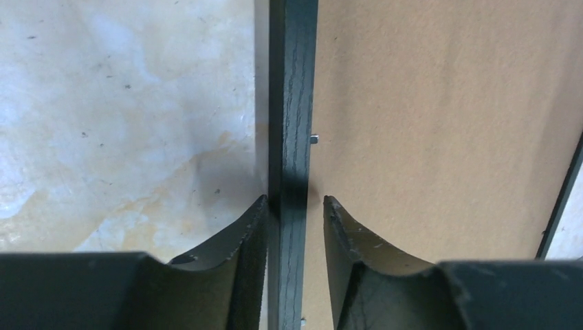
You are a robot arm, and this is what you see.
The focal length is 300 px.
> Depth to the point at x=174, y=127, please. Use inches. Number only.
4.7
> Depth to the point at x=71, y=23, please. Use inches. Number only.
3.8
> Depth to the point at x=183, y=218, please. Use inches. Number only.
5.3
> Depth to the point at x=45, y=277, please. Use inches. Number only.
1.3
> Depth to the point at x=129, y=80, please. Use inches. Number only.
4.3
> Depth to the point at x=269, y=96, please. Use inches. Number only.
5.3
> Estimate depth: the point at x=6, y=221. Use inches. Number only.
4.1
